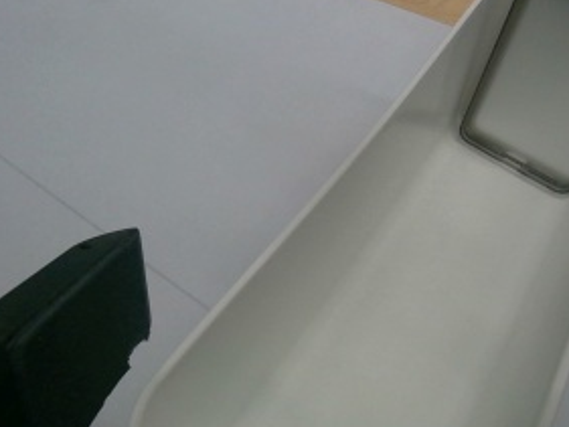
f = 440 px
<question>Looking at this photo, is the point at <405, 233> or the point at <215, 37> farther from where the picture was taken? Tell me briefly.</question>
<answer>The point at <215, 37> lies farther out.</answer>
<question>Is the point at <90, 201> further away from the camera than the point at <126, 90>? (Y/N)</question>
<answer>N</answer>
<question>Distance from the point at <405, 233> to the point at <61, 189>? Tell me briefly.</question>
<answer>Approximately 224 millimeters.</answer>
<question>In three-dimensional space, how far apart are the point at <140, 148> and the point at <215, 37>? Tell me briefly.</question>
<answer>About 129 millimeters apart.</answer>
<question>Judge whether the point at <82, 205> lies more than 400 millimeters away from the camera. (Y/N)</question>
<answer>N</answer>
